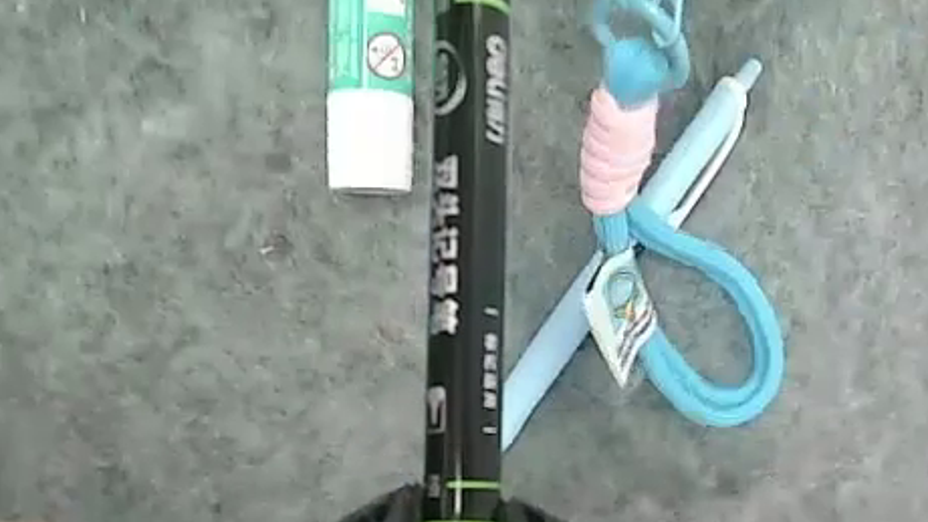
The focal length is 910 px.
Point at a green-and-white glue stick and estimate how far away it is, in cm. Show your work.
Pixel: (372, 15)
Opposite edges: (327, 43), (411, 44)
Apparent span = √((411 − 327)² + (44 − 43)²) = 84 px
True span ≈ 1.9 cm
Depth = focal length × true span ÷ apparent span = 910 × 1.9 ÷ 84 = 20.6 cm
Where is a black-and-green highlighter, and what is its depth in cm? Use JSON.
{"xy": [465, 277], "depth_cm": 13.1}
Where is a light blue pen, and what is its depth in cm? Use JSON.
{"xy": [692, 158], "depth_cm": 25.8}
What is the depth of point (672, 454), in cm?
26.5
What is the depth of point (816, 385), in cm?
28.3
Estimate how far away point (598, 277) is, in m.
0.246
